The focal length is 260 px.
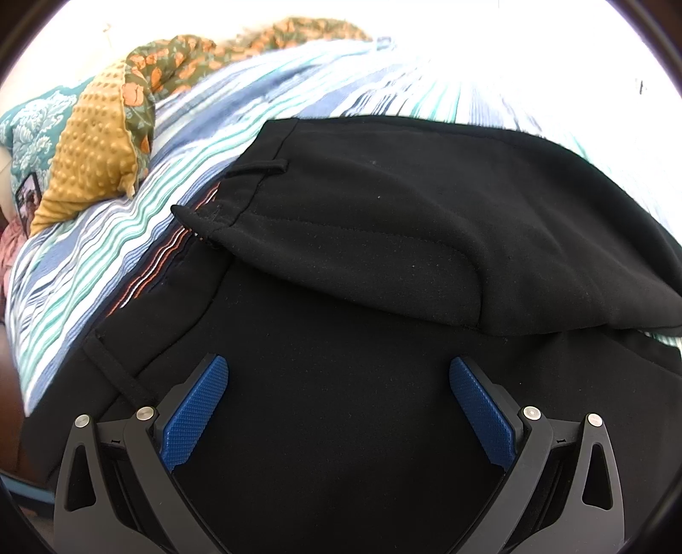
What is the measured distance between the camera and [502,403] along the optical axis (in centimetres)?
6.6

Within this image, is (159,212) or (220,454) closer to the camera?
(220,454)

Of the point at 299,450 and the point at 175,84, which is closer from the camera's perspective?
the point at 299,450

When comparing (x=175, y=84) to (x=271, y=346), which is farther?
(x=175, y=84)

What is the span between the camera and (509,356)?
0.094m

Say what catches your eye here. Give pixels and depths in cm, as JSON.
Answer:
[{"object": "striped bedspread", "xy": [128, 239], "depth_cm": 15.9}]

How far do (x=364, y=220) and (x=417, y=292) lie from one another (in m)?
0.044

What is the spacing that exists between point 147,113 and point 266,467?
1.186 feet

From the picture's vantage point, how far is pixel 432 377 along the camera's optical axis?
0.097 m

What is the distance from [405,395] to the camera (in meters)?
0.094

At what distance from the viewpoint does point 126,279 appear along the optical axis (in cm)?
13.2

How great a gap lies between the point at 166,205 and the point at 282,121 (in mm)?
131

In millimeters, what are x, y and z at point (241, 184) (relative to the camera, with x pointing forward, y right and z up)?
(156, -63, 63)

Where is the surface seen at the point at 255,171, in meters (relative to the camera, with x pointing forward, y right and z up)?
(0.162, -0.055, 0.075)

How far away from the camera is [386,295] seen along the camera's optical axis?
0.104 m

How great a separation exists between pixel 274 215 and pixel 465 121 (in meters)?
0.234

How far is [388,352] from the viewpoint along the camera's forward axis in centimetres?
10.4

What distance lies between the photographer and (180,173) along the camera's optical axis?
200mm
